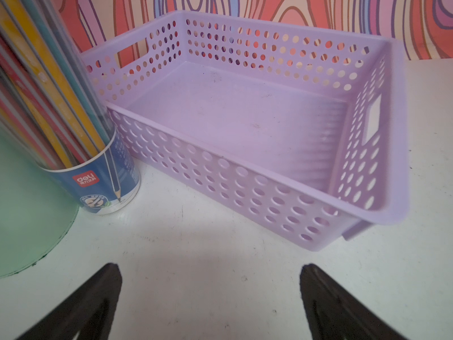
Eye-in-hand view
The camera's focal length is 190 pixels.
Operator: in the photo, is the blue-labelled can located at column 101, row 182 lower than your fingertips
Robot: no
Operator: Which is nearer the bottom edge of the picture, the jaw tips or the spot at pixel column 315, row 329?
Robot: the spot at pixel column 315, row 329
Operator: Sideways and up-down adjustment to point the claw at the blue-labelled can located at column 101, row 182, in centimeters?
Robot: left by 9.2; up by 0.4
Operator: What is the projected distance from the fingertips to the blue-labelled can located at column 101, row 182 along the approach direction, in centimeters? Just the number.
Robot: 7.7
